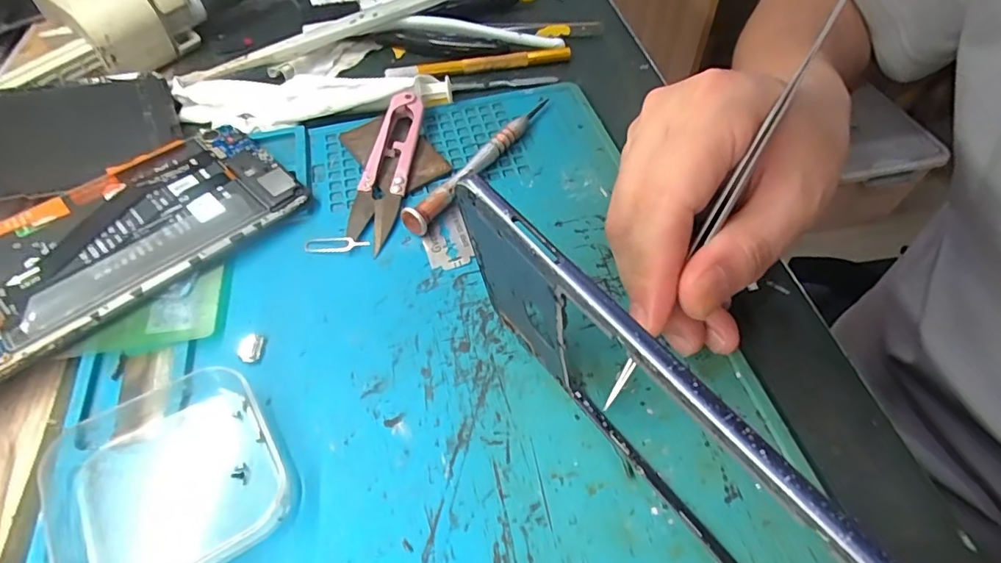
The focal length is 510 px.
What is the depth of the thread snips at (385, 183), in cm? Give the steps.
Opposite edges: (421, 100), (373, 253)
Physical span across the line of sight ≈ 8.1 cm
Span in the image = √((421 - 373)² + (253 - 100)²) = 160 px
Distance from the camera = focal length · physical span / span in the image = 510 · 8.1 / 160 = 25.8 cm
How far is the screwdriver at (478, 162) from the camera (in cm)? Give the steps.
Opposite edges: (545, 97), (412, 232)
Physical span across the line of sight ≈ 9.7 cm
Span in the image = √((545 - 412)² + (232 - 97)²) = 190 px
Distance from the camera = focal length · physical span / span in the image = 510 · 9.7 / 190 = 26.0 cm
